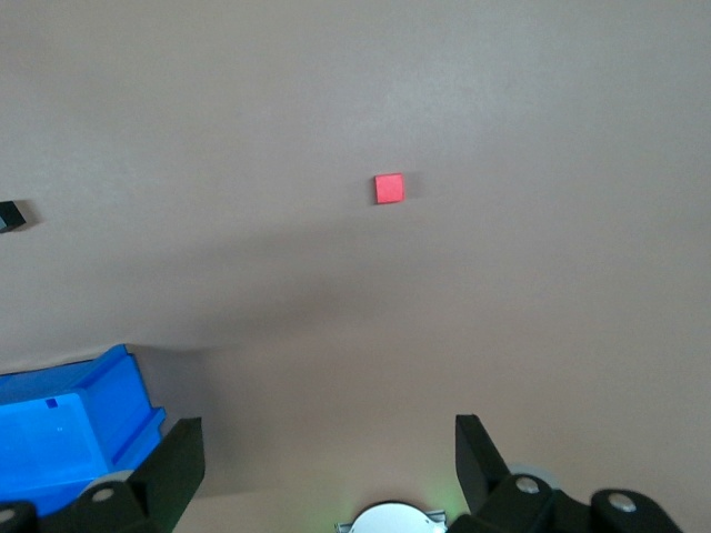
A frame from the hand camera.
> Tell me how far it is between the point at <217, 453> and the red cube at <388, 189>. [mm] Tell me briefly.
About 509 millimeters.
> What distance separates the red cube at <388, 189> from the camera (mm)? Tell me briefly.
The red cube at <388, 189> sits about 561 millimeters away.
> How far does the point at <519, 143> sit from the point at <444, 444> (mm)? Tell me briefly.
Around 468 millimeters, point to point.
> Straight-line distance, the point at <57, 110> to the point at <516, 446> (mm)? Tell me briefly.
Approximately 829 millimeters.
> Which is nearer to the camera, would you say: the point at <519, 143> or the point at <217, 453>? Tell me briefly.
The point at <519, 143>.
> Say the depth of the point at <444, 444>. [mm] Tell me briefly.
Around 685 millimeters.
